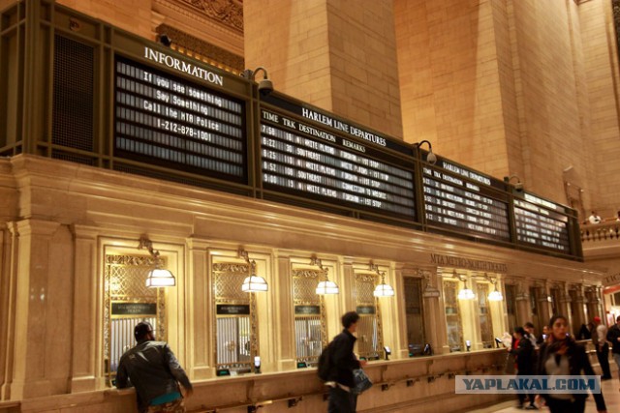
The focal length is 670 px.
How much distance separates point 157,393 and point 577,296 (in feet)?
49.6

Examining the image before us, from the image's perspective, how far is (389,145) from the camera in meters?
11.5

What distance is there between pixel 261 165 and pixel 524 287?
8.92 metres

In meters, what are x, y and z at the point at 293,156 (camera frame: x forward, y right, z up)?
(9.20, -0.23, 0.70)

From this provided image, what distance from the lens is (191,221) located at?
24.0ft

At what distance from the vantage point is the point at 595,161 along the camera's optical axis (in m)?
28.7

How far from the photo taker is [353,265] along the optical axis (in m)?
9.86

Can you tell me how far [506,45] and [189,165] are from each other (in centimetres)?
1593

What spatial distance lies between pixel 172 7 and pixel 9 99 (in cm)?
1300

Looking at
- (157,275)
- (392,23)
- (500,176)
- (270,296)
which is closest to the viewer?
(157,275)

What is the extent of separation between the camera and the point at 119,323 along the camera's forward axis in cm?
670

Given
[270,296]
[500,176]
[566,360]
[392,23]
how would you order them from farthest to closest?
[500,176] → [392,23] → [270,296] → [566,360]

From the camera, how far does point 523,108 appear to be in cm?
2058

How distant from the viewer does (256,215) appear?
812 cm

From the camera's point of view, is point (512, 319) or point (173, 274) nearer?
point (173, 274)

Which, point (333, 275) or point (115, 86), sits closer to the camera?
point (115, 86)

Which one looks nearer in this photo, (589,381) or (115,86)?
(589,381)

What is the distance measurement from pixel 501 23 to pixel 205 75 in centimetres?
1519

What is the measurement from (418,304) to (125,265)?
20.0 ft

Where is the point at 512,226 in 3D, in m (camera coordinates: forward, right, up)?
(15.33, 4.68, -0.47)

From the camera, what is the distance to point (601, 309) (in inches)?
763

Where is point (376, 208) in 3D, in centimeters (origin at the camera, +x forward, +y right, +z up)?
(1084, 108, -3)

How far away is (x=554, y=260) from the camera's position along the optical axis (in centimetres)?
1700
